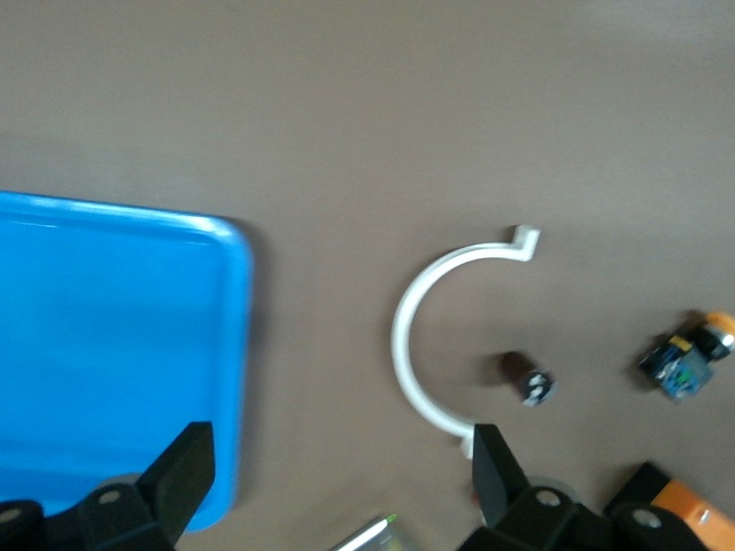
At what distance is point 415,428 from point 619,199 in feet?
0.849

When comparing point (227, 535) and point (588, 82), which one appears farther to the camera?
point (227, 535)

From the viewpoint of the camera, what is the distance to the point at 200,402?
381 millimetres

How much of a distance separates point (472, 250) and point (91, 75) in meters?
0.324

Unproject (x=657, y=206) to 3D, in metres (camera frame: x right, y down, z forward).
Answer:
(0.236, -0.061, 0.364)

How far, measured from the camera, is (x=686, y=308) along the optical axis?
37.8 cm

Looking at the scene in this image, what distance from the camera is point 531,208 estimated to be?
0.363 metres

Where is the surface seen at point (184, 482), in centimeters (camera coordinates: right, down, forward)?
(-5.4, 5.8, 12.7)

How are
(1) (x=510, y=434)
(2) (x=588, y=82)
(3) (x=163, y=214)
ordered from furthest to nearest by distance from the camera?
(1) (x=510, y=434)
(2) (x=588, y=82)
(3) (x=163, y=214)

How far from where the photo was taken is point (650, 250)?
1.213ft

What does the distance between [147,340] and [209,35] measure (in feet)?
0.815

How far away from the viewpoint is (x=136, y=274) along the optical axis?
0.362 meters

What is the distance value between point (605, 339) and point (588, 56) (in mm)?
231

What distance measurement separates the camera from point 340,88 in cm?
34.5

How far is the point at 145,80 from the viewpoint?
34.0 centimetres

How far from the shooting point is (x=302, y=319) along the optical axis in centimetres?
37.2

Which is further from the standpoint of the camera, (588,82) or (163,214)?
(588,82)

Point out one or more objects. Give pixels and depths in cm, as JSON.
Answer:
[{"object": "capacitor", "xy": [531, 381], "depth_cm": 33.5}]
